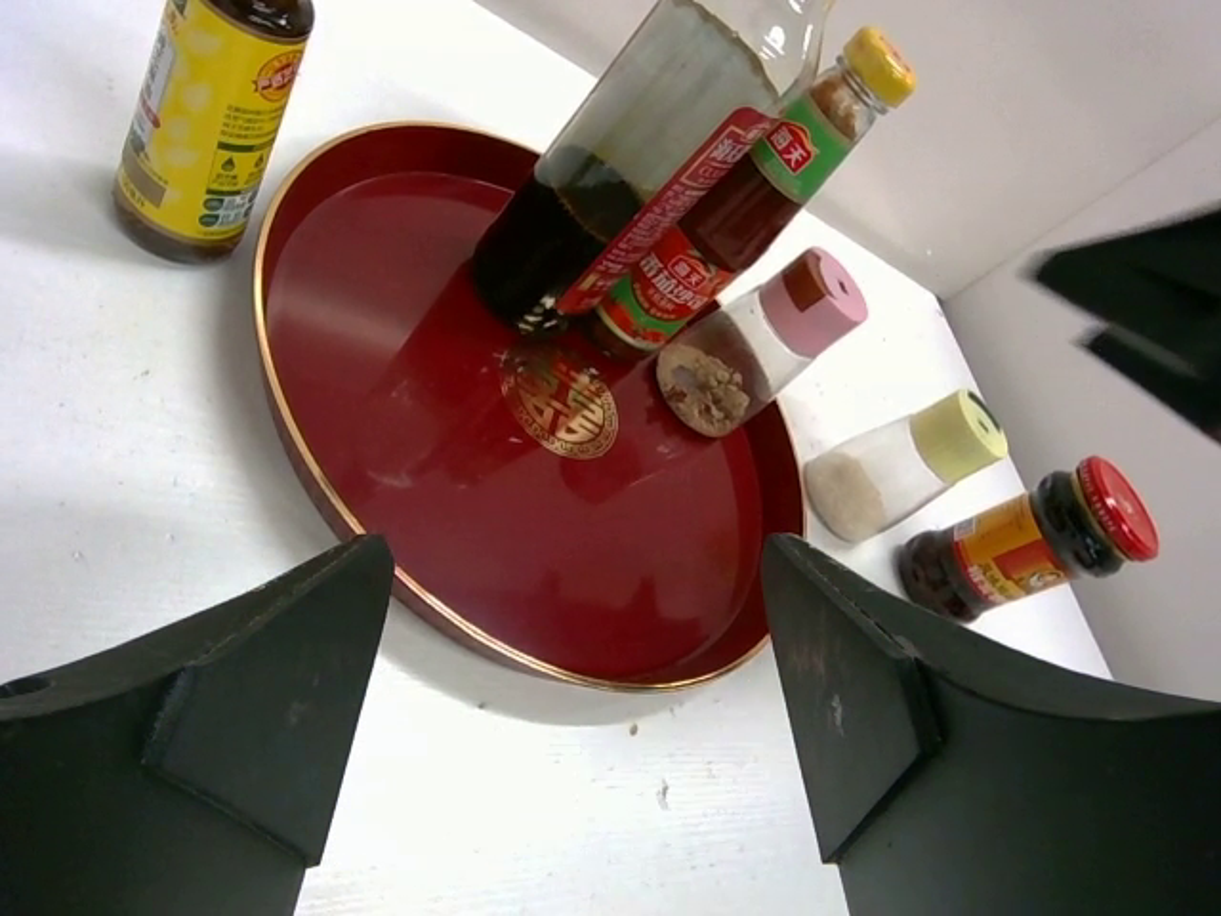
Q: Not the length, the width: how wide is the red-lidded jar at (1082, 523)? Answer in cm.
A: approx. 5.5 centimeters
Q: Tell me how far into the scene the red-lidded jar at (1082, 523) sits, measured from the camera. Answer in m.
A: approx. 0.417 meters
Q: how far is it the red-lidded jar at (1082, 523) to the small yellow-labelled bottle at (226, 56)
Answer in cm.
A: approx. 45.9 centimeters
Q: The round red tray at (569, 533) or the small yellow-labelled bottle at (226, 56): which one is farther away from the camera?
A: the round red tray
